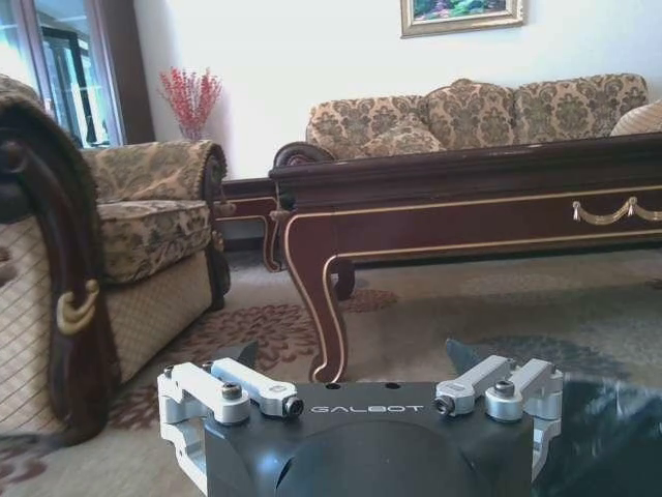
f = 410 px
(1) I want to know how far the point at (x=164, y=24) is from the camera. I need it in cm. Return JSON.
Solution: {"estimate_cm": 278}
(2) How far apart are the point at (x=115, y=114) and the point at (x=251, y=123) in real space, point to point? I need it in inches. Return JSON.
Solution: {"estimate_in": 34}
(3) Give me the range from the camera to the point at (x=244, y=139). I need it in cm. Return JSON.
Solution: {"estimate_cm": 290}
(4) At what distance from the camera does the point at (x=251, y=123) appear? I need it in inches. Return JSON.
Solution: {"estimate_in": 113}
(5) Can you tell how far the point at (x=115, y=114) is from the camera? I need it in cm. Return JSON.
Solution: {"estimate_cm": 251}
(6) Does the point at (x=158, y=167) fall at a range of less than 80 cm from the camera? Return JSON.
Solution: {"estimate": false}
